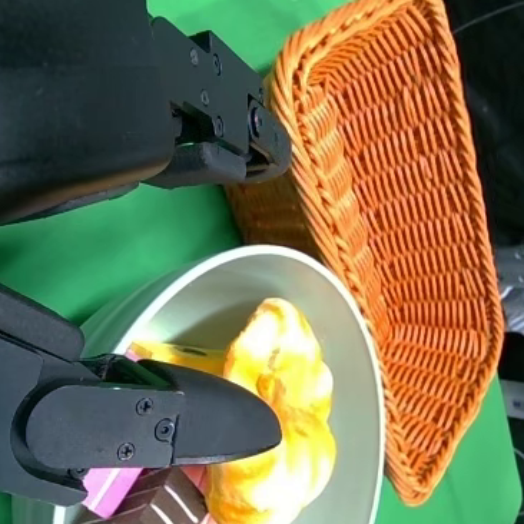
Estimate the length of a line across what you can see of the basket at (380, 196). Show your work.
True span ~ 27.8 cm
Opposite edges: (323, 21), (412, 504)
Span in the image = sqrt((412 - 323)**2 + (504 - 21)**2) = 491 px
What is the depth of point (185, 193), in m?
0.319
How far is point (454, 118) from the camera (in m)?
0.373
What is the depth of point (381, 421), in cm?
29.9
